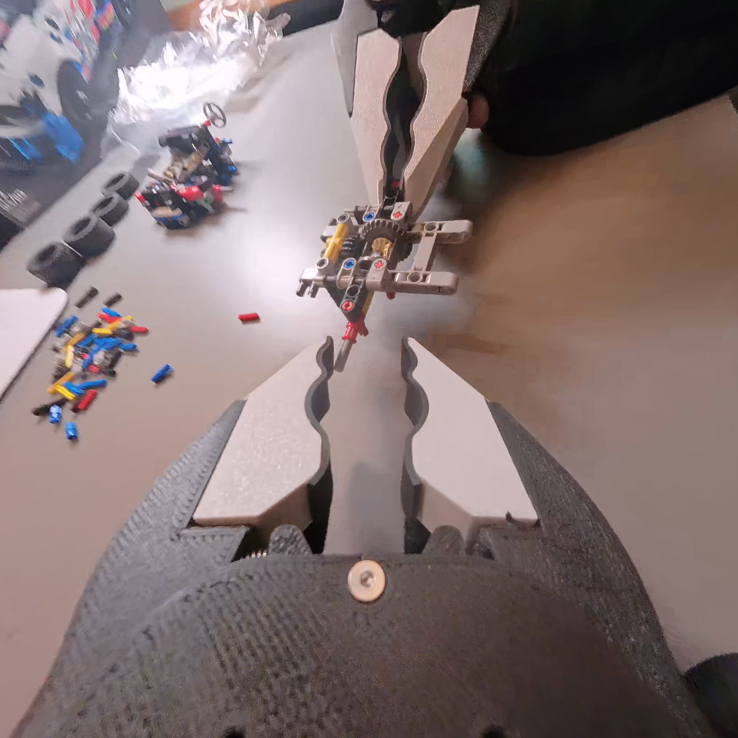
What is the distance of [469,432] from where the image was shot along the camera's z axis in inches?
3.29

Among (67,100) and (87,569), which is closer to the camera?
(87,569)

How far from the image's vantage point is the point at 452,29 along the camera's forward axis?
0.494 ft

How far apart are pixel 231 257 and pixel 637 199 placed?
0.301 meters

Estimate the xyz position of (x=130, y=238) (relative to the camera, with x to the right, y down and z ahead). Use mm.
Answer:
(-261, -143, 339)

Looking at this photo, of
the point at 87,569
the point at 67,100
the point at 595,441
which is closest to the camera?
the point at 595,441

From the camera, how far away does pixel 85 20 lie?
40.5 centimetres

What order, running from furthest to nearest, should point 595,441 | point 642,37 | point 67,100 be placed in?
point 67,100 > point 642,37 > point 595,441

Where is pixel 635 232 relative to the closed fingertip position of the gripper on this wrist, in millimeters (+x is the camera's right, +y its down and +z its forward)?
(158, -67, 31)

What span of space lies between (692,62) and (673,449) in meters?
0.263

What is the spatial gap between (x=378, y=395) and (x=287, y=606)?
136 mm

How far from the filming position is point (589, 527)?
62 mm

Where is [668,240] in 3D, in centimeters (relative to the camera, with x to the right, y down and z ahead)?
(17.0, -7.3, 17.6)

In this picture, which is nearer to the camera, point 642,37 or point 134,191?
point 642,37

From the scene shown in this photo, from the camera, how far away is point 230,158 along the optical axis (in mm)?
337

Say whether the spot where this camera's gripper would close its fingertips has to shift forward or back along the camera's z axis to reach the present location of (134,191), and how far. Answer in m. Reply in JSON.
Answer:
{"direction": "forward", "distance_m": 0.235}

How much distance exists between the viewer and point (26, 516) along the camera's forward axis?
20.6 cm

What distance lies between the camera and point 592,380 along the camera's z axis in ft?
0.504

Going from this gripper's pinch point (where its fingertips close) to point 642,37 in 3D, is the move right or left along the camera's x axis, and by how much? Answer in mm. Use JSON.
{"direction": "right", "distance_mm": 190}

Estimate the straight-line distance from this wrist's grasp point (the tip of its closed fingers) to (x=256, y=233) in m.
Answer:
0.200

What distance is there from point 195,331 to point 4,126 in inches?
16.98

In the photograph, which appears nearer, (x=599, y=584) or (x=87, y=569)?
(x=599, y=584)

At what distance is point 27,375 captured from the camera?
277mm

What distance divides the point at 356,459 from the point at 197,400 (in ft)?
0.407

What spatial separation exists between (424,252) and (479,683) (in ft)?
0.485

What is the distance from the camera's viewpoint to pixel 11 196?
40.4 centimetres

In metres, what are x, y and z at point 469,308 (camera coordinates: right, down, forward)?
(0.062, -0.037, 0.190)
